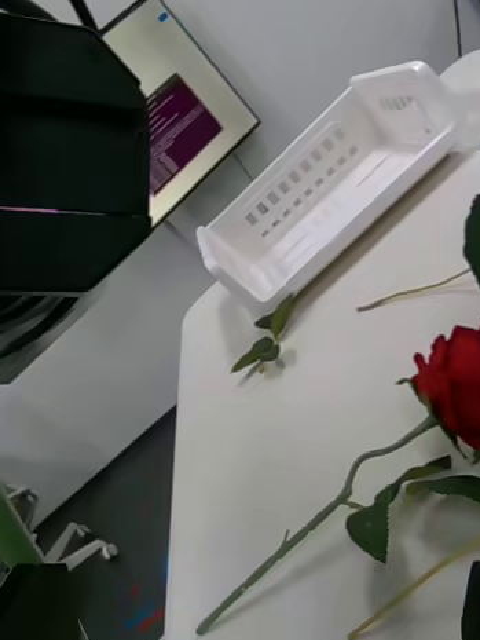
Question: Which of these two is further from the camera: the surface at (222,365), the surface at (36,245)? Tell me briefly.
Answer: Farther: the surface at (222,365)

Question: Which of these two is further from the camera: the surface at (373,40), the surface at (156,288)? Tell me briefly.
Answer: Farther: the surface at (156,288)

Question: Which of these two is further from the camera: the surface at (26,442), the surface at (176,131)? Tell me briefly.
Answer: Farther: the surface at (26,442)

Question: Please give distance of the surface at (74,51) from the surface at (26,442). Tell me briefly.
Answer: Somewhere around 9.9 feet.

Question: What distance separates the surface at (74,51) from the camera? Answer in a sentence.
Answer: The surface at (74,51) sits about 0.4 feet away.

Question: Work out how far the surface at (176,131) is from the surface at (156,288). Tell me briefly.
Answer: Roughly 2.5 feet.

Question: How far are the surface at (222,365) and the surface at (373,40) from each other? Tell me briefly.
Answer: About 6.3 feet.

